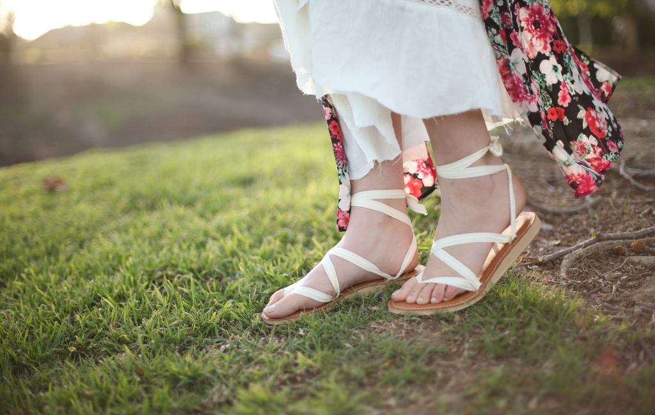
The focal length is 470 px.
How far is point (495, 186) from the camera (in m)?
0.63
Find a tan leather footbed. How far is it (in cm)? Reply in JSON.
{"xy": [484, 273], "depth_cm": 61.9}
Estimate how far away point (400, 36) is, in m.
0.56
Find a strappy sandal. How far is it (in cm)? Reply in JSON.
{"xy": [497, 253], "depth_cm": 63.5}
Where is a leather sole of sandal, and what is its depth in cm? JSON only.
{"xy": [344, 295], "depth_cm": 67.9}
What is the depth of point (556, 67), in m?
0.67
